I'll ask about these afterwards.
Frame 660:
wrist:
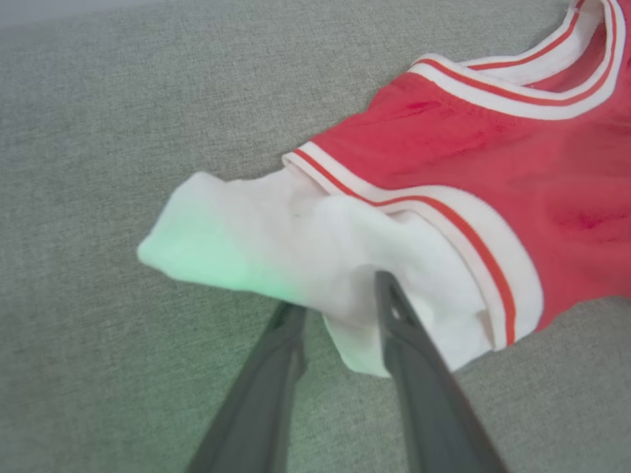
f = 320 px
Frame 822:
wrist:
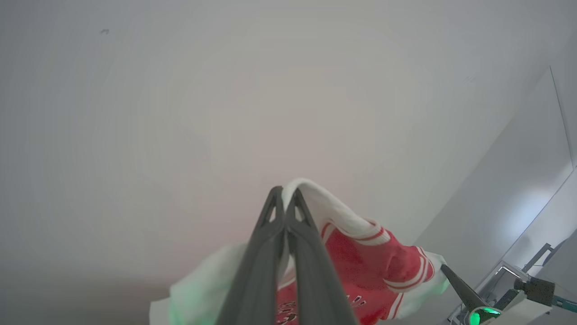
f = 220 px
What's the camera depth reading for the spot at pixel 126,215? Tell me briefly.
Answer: About 30.1 centimeters from the camera.
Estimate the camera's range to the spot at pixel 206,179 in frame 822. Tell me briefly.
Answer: Depth: 31.7 centimeters.
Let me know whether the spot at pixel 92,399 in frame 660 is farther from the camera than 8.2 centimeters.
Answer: Yes.
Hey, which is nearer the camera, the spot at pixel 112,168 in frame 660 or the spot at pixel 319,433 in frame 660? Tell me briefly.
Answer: The spot at pixel 319,433 in frame 660, it seems.
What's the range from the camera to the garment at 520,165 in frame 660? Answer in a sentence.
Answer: It's about 14.0 centimeters away.
